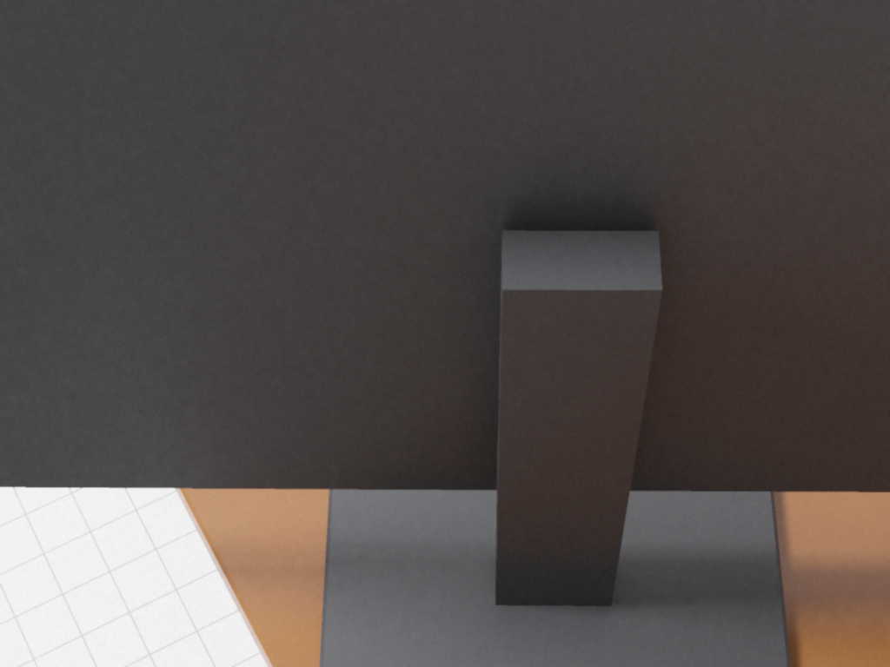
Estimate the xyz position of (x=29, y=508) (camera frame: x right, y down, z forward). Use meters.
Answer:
(-0.406, 0.171, 1.702)

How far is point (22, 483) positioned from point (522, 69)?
14.07 inches

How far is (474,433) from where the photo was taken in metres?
0.741

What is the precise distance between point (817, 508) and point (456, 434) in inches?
8.72

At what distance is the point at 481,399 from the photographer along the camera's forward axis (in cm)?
71.6

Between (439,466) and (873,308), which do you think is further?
(439,466)

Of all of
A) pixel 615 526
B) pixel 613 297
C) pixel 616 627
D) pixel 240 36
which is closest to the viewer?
pixel 240 36

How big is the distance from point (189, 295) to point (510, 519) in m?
0.184

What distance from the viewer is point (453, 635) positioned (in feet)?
2.691

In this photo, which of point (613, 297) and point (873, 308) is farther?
point (873, 308)

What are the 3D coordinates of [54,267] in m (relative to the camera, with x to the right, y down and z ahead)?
(-0.143, -0.024, 0.639)

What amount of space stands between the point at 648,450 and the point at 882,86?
0.806 feet

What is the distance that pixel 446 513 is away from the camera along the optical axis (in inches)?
33.64

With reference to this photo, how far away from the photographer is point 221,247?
0.627 m

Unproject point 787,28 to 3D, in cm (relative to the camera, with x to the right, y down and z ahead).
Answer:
(10.4, -9.2, 52.6)

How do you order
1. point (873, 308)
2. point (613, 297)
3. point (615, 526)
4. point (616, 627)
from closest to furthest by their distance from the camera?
point (613, 297)
point (873, 308)
point (615, 526)
point (616, 627)

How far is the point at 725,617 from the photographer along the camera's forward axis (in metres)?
0.823

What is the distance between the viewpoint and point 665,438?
0.742 metres

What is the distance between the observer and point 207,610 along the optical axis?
1641 millimetres

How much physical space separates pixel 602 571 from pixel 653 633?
0.049 metres

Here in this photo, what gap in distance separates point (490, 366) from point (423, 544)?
17.9cm

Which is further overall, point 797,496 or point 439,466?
point 797,496

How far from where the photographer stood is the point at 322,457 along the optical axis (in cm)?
76.1
